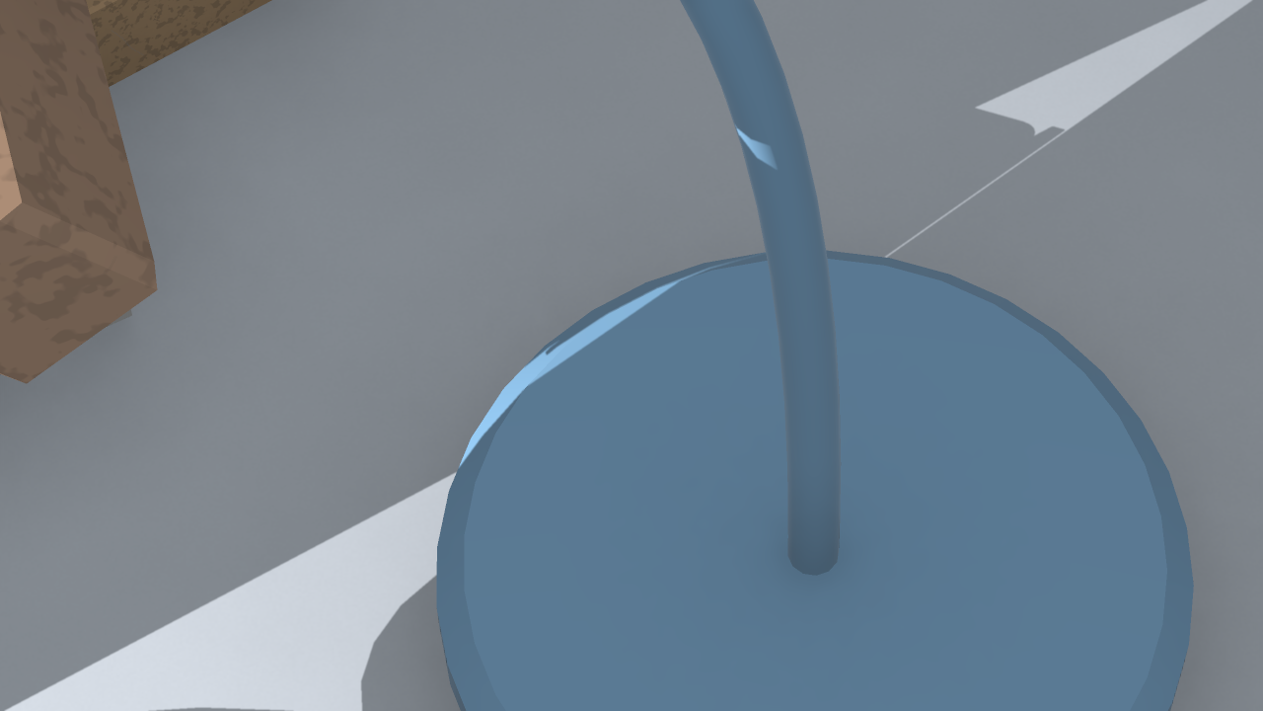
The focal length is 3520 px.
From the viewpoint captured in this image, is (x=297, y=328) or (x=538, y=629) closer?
(x=538, y=629)

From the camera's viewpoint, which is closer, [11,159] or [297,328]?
[11,159]

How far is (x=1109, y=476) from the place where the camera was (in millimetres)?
604

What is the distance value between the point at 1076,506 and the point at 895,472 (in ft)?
0.103

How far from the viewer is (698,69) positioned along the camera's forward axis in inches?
26.50

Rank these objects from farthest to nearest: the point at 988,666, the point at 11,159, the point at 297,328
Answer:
the point at 297,328 > the point at 988,666 > the point at 11,159

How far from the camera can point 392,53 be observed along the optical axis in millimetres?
676

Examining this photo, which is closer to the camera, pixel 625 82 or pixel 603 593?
pixel 603 593

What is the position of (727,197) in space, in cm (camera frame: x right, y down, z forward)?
(1.8, -3.0, 65.8)

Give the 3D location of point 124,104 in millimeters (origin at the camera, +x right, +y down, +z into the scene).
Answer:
(-97, -48, 671)

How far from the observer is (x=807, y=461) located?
1.844 ft

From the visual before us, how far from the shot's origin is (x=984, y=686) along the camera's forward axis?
0.584 meters

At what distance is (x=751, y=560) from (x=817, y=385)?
0.064 metres

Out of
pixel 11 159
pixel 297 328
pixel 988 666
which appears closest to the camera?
pixel 11 159

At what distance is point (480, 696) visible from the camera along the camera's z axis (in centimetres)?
58.7

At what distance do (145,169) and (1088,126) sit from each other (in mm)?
178

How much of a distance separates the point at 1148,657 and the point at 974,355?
6.5cm

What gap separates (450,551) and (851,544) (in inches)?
2.69

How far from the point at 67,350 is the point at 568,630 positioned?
0.202m

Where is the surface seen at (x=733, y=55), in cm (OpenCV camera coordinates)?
(1.3, -3.9, 46.3)

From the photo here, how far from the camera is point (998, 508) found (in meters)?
0.601

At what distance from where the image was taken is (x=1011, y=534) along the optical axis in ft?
1.964

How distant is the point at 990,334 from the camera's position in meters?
0.620
